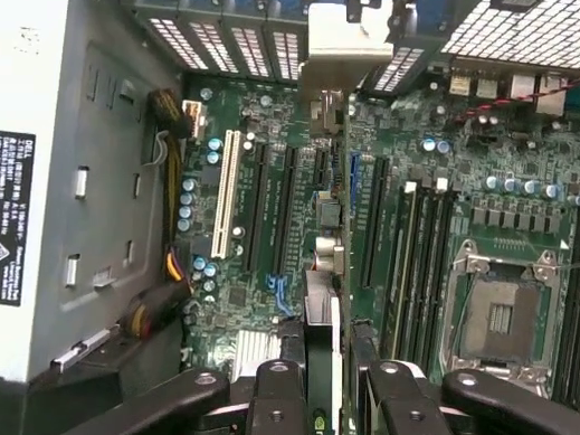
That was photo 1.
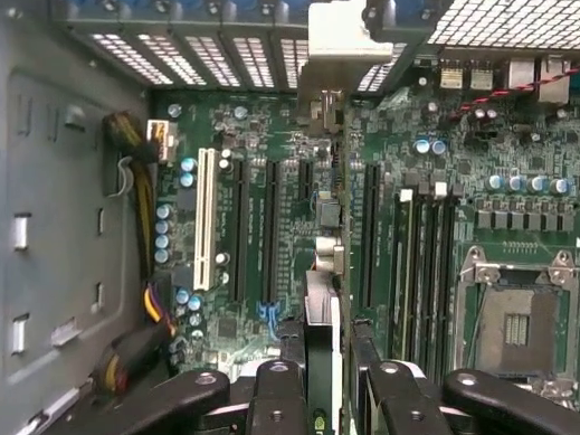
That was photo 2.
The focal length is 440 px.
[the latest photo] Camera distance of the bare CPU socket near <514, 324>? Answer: 27.3 cm
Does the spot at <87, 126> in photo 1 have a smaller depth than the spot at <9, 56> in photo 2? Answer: No
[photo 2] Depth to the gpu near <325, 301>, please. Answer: 14.7 cm
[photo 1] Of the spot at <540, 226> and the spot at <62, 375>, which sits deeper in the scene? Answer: The spot at <540, 226>
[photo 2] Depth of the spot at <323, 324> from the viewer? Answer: 14.0 cm
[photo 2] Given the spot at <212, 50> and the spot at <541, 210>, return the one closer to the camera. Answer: The spot at <212, 50>
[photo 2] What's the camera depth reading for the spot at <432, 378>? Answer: 27.5 cm
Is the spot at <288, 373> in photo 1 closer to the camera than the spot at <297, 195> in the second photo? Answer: Yes
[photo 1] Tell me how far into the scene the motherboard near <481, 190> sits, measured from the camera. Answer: 29.8 cm
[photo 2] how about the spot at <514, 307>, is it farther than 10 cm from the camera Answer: Yes
